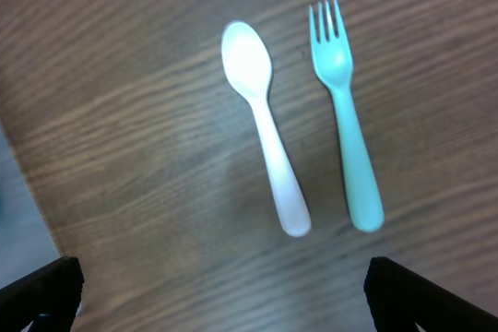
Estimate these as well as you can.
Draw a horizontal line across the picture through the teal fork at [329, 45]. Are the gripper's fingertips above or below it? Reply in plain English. The gripper's fingertips appear below the teal fork at [329, 45] in the picture.
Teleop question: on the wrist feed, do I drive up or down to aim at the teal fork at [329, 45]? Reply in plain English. Up, in the camera frame.
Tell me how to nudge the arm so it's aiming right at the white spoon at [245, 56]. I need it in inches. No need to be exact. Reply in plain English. You'd go 1 inch right and 2 inches up.
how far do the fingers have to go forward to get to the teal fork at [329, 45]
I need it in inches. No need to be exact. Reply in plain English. About 6 inches.
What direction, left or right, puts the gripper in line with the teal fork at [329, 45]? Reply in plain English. right
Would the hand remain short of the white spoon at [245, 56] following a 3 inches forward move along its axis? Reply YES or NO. YES.
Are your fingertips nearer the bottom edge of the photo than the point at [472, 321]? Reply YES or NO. NO.
